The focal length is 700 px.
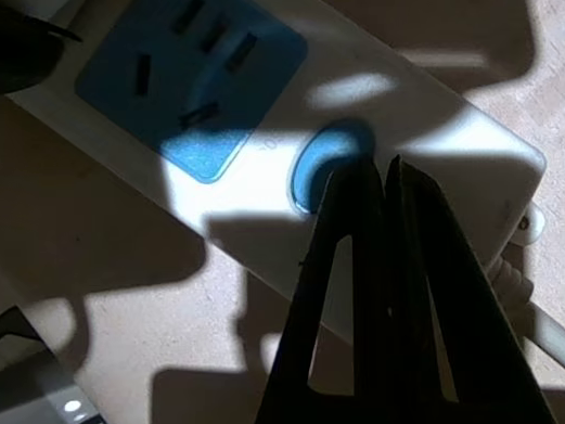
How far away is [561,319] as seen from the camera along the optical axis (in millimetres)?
144

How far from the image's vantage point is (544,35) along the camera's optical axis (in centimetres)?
14.9

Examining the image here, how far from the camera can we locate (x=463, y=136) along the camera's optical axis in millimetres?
126

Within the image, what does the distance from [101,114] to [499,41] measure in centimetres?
8.5

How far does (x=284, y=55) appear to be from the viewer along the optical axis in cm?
13.0

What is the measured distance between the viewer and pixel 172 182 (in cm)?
13.3

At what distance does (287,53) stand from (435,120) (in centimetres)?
3.0

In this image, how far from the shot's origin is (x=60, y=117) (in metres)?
0.135

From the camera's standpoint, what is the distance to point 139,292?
0.157 m

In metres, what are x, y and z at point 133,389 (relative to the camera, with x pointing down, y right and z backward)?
(0.039, -0.033, -0.157)

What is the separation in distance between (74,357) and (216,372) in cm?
3.3

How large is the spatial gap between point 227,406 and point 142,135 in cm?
6.2

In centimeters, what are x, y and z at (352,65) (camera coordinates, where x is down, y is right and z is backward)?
(-2.7, 1.3, -12.8)

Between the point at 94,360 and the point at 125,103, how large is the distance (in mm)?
61

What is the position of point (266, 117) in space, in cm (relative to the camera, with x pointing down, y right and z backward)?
(-1.7, -0.3, -13.0)

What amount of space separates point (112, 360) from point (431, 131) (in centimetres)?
8.6

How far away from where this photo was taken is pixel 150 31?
0.133 m

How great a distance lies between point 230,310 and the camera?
0.153 m
